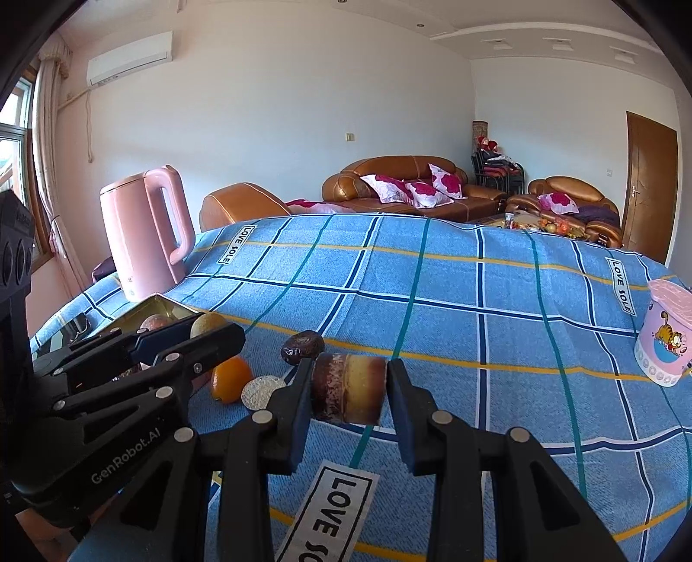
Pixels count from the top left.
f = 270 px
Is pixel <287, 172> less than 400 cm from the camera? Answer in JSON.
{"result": true}
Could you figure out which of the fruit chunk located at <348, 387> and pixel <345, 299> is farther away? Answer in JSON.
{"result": "pixel <345, 299>"}
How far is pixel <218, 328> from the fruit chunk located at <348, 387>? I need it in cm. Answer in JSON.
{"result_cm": 7.5}
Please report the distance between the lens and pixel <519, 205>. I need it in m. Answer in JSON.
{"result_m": 2.554}
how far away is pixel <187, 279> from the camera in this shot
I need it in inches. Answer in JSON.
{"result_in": 16.1}
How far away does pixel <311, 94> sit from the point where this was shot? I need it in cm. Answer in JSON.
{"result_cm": 201.7}
